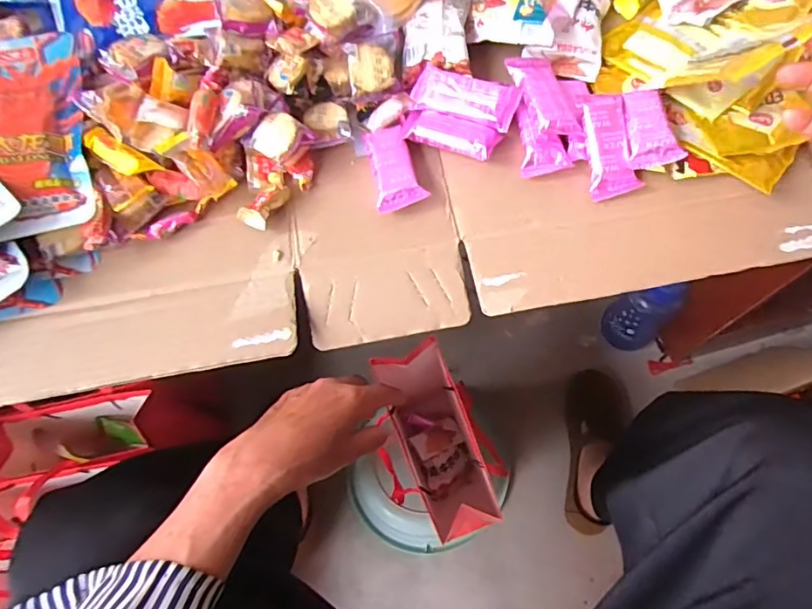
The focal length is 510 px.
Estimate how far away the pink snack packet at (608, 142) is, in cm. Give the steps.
Opposite edges: (592, 95), (617, 197)
Physical size ≈ 9.2 cm
Size in pixels = √((617 - 592)² + (197 - 95)²) = 105 px
Depth = focal length × physical size / size in pixels = 510 × 9.2 / 105 = 44.7 cm
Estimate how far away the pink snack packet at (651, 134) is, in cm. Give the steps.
Opposite edges: (653, 89), (653, 169)
Physical size ≈ 7.0 cm
Size in pixels = 169 - 89 = 80 px
Depth = focal length × physical size / size in pixels = 510 × 7.0 / 80 = 44.6 cm
